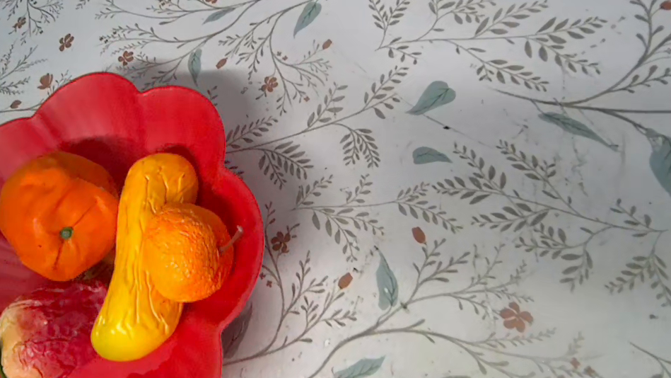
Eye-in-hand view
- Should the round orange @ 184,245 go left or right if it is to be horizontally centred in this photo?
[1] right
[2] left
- [1]
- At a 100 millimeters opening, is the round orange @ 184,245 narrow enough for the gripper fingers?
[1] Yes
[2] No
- [1]
